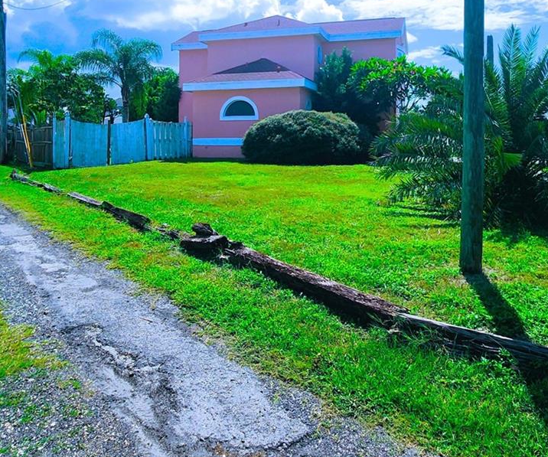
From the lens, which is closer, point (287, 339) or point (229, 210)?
point (287, 339)

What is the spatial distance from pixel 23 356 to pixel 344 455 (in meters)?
2.46

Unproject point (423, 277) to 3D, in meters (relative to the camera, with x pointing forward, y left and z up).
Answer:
(5.23, -1.62, -0.49)

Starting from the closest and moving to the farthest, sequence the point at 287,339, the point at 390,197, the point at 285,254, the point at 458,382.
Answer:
1. the point at 458,382
2. the point at 287,339
3. the point at 285,254
4. the point at 390,197

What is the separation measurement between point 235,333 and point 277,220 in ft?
14.2

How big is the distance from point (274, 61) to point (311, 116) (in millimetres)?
8672

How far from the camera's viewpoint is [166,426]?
10.00ft

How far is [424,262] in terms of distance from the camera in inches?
229

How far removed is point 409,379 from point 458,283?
2.02 meters

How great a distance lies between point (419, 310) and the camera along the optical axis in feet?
14.2

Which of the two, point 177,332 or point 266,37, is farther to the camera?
point 266,37

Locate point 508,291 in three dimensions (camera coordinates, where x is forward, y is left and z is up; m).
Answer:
(4.77, -2.33, -0.58)

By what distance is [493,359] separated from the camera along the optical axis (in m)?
3.52

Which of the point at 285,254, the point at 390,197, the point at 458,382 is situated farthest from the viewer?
the point at 390,197

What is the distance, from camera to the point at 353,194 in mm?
11658

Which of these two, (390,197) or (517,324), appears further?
(390,197)

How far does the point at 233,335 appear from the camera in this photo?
416cm

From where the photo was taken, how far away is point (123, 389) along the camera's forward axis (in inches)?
136

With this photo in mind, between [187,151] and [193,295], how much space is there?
71.8 ft

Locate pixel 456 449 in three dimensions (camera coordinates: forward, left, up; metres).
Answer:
(2.72, -0.98, -1.13)

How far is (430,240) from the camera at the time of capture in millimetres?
6849

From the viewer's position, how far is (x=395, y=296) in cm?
470

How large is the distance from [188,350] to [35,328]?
55.0 inches
